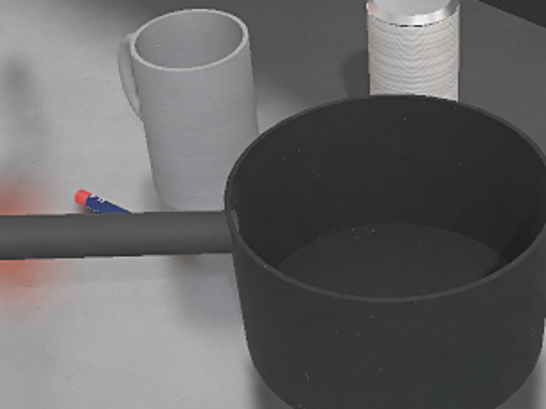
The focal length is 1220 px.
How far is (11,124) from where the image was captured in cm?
86.5

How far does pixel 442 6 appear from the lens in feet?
2.243

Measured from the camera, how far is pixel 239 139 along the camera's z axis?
0.747 metres

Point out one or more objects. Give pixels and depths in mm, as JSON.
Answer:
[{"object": "pot", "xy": [343, 230], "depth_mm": 740}, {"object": "mug", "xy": [191, 101], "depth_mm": 717}]

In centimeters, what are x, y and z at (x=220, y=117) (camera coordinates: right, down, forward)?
(-3.2, -5.2, 72.9)

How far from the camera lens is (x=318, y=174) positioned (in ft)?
2.326

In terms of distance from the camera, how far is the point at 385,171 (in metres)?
0.718

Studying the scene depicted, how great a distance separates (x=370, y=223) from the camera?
74.1 cm

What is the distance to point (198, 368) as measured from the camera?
2.188ft

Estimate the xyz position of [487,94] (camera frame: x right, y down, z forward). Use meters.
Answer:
(0.150, -0.077, 0.847)

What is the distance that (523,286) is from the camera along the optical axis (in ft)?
1.922
